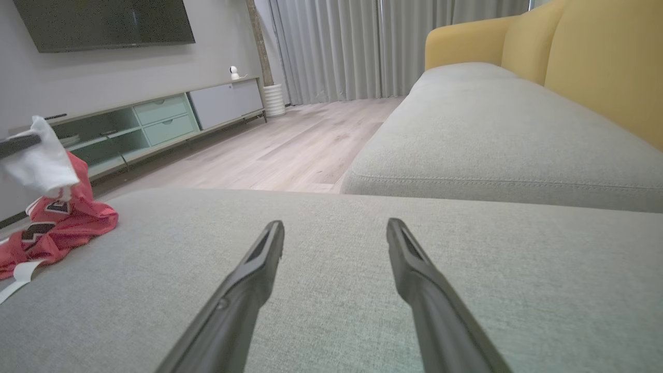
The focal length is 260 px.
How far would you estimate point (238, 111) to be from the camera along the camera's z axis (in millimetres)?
2532

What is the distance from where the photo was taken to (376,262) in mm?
201

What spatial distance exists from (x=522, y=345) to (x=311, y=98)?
13.213 ft

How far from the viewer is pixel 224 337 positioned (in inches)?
2.42

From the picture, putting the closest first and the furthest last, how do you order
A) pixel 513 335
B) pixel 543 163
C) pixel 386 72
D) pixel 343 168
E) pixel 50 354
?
pixel 513 335, pixel 50 354, pixel 543 163, pixel 343 168, pixel 386 72

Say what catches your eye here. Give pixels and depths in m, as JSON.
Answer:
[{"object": "low TV cabinet", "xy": [156, 119], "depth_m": 1.847}, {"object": "yellow backrest", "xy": [595, 62], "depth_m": 0.672}, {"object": "garment", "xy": [62, 223], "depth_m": 0.297}]

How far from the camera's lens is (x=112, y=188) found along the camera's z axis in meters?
1.684

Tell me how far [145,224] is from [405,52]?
3.482m

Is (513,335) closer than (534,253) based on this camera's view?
Yes

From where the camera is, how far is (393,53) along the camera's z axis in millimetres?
3082

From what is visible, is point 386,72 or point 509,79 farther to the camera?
point 386,72

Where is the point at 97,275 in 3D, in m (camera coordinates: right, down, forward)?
(-0.231, 0.067, 0.244)

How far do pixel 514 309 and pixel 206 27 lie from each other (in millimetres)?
3262

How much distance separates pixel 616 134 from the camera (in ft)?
1.427

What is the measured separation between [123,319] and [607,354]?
0.305 meters

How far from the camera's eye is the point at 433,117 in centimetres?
63.2

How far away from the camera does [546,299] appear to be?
0.153 metres

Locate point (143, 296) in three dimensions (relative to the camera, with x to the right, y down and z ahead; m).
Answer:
(-0.155, 0.073, 0.206)
